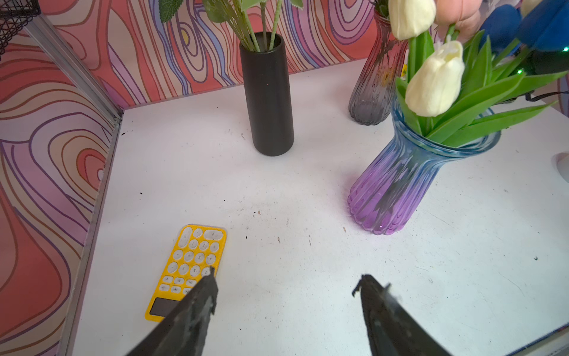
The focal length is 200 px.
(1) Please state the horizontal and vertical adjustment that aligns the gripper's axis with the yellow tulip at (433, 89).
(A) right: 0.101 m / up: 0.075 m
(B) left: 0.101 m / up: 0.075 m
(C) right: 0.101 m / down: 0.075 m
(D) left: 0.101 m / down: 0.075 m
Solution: (A)
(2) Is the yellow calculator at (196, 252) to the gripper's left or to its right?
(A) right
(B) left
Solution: (B)
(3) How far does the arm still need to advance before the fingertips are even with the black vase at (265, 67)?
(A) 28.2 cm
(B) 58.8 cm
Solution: (A)
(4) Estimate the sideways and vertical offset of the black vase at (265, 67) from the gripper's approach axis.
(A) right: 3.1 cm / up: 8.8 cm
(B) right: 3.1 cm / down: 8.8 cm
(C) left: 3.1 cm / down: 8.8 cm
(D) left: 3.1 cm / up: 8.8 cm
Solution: (D)
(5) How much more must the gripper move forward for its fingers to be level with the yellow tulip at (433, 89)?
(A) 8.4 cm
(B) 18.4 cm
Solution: (A)
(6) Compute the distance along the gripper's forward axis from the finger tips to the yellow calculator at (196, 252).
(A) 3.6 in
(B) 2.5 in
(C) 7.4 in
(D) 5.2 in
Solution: (C)
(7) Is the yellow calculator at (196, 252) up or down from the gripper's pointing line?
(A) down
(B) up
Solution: (A)
